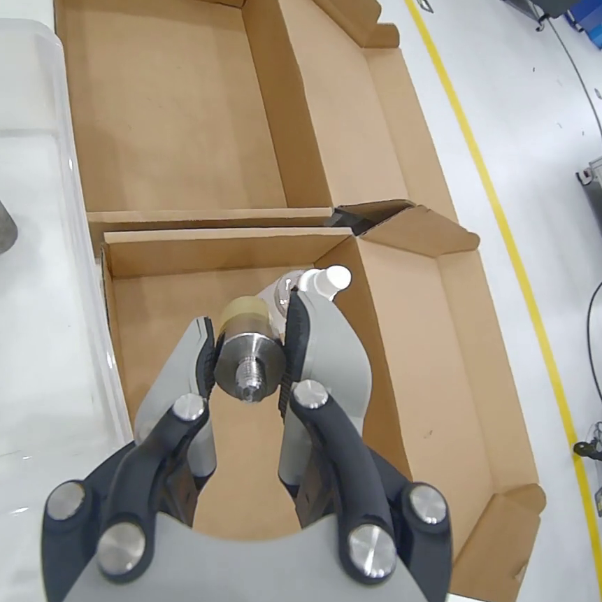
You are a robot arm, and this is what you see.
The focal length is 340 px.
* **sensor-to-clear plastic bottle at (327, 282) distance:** 0.202 meters
